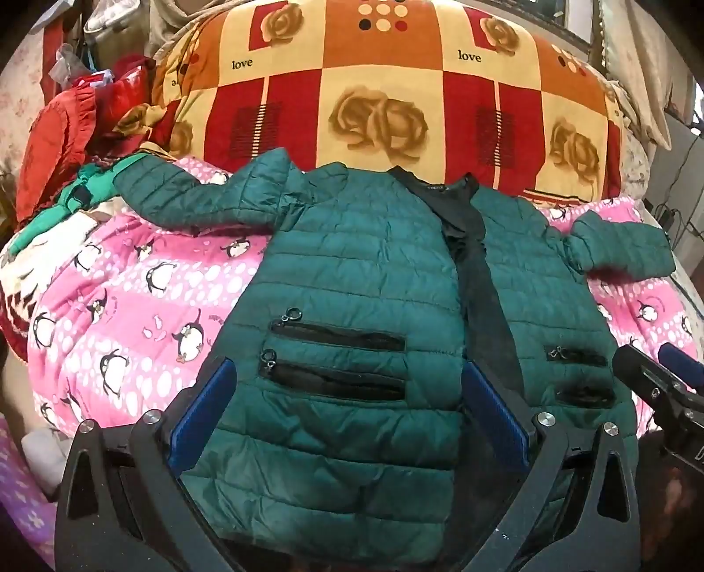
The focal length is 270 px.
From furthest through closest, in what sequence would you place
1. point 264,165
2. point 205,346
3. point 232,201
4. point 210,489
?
point 264,165 → point 232,201 → point 205,346 → point 210,489

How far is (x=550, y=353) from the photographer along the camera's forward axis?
0.215 meters

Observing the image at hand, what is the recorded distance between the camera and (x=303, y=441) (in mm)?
166

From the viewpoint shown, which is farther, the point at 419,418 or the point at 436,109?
the point at 436,109

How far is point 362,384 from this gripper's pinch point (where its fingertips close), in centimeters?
7.5

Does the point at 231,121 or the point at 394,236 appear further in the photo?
the point at 231,121

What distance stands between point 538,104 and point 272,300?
0.709 meters

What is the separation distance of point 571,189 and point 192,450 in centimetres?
78.2

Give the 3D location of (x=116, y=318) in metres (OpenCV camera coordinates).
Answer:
(-0.290, 0.038, 0.245)

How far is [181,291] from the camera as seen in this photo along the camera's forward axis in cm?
27.9

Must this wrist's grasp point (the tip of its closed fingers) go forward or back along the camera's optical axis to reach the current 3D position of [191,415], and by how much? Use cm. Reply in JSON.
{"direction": "back", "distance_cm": 6.2}

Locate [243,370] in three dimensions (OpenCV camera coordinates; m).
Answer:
(-0.083, 0.065, 0.198)

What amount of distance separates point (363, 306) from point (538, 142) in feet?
1.961

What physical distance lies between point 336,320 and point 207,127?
581 mm

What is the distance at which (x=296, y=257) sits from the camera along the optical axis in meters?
0.285

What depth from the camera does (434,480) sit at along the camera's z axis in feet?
0.487

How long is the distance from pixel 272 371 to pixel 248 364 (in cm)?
2.1

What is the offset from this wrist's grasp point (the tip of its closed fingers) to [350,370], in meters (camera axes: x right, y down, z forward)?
(0.001, 0.028, 0.072)

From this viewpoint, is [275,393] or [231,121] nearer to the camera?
[275,393]

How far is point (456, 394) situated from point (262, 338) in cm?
16.4

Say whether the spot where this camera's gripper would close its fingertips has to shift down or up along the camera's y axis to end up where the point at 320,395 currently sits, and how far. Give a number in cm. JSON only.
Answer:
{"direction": "down", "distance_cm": 4.4}

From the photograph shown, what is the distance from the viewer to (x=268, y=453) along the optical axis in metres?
0.160

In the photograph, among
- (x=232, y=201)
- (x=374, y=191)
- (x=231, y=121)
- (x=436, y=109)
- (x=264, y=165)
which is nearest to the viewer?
(x=232, y=201)

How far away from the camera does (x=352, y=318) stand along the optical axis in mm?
235

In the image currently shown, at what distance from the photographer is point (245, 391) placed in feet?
0.614

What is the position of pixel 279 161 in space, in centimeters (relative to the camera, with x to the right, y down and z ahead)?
(-10.2, -18.6, 35.9)

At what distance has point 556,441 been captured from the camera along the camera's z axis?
52mm
